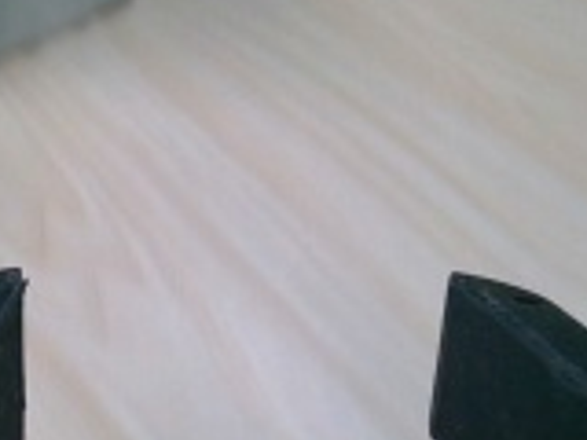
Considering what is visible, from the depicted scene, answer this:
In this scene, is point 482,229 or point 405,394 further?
point 482,229

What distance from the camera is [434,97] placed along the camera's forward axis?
32.6 cm

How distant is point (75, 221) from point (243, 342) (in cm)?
7.7

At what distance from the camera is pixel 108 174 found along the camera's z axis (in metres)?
0.29

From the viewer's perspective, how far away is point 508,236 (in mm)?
277

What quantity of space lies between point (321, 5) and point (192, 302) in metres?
0.17

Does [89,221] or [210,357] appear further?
[89,221]

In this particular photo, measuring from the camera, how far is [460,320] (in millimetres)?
101

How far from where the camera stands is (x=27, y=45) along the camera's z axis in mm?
340

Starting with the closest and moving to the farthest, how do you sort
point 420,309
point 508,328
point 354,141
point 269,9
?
point 508,328, point 420,309, point 354,141, point 269,9

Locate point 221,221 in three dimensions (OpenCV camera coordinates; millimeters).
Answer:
(-25, 1, 275)

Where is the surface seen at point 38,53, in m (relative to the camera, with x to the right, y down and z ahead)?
(-0.110, -0.073, 0.337)

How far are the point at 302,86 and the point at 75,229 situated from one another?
0.11 m

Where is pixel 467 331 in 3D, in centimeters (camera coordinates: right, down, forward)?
(2.0, 1.4, 10.0)

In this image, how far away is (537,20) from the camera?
1.196ft

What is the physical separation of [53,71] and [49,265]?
0.11 meters

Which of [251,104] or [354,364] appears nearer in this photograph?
[354,364]

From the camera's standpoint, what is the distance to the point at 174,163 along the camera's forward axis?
0.29 metres

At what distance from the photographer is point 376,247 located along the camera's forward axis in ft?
0.89

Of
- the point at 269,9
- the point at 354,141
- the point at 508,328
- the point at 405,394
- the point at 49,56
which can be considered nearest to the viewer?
the point at 508,328

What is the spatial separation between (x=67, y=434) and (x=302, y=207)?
113 mm

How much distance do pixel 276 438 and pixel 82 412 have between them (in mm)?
56

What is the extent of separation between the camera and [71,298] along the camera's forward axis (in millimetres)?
248
